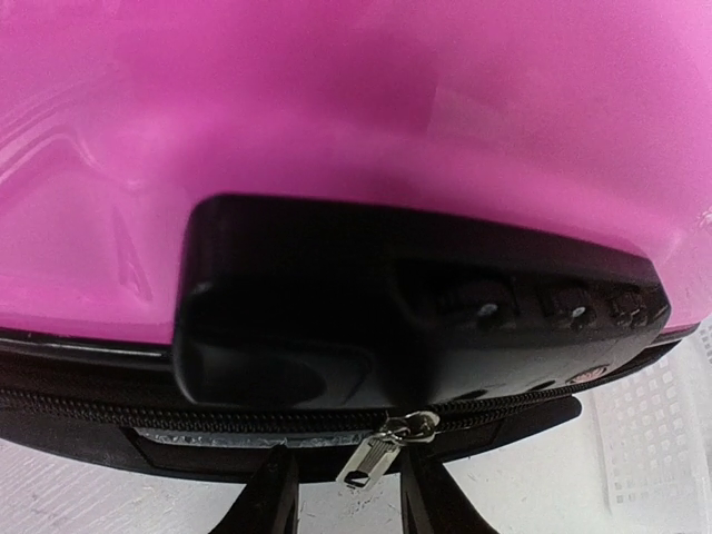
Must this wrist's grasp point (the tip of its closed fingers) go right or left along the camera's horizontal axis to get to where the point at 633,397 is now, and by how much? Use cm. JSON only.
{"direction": "right", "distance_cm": 25.7}

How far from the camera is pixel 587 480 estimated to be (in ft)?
0.706

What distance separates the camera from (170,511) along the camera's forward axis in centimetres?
14.5

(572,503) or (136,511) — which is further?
(572,503)

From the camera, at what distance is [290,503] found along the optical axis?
8.7cm

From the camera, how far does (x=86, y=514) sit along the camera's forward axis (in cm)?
12.8

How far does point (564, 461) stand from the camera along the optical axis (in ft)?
0.720

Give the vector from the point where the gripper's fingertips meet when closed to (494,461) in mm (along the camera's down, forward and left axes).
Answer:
(70, 114, -91)

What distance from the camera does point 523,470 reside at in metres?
0.209

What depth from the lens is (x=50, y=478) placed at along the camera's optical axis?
130 millimetres

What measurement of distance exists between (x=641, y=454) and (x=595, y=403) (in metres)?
0.075

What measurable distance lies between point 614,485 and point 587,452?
0.044 m

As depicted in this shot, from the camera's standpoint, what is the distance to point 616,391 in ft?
0.878

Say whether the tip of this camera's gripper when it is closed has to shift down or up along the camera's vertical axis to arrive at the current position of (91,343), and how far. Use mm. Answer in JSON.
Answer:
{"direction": "up", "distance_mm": 39}

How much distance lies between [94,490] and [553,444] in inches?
11.19

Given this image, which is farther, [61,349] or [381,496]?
[381,496]

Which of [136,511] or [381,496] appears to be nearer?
[136,511]

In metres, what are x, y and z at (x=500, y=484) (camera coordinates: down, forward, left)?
(0.135, 0.200, -0.095)

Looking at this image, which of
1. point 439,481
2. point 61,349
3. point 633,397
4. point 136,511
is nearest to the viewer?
point 61,349

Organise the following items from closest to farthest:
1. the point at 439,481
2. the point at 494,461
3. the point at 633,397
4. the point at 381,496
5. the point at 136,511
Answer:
1. the point at 439,481
2. the point at 136,511
3. the point at 381,496
4. the point at 494,461
5. the point at 633,397

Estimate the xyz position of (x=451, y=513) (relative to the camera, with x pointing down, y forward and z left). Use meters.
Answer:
(0.047, 0.061, -0.020)

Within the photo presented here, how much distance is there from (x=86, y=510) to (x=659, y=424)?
430 mm

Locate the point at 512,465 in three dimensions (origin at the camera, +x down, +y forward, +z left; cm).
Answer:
(12.7, 20.9, -10.6)

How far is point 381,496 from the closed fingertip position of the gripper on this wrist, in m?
0.113

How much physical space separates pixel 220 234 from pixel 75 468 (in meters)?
0.186

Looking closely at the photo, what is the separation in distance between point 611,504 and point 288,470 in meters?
0.284

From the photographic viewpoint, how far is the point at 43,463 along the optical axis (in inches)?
5.21
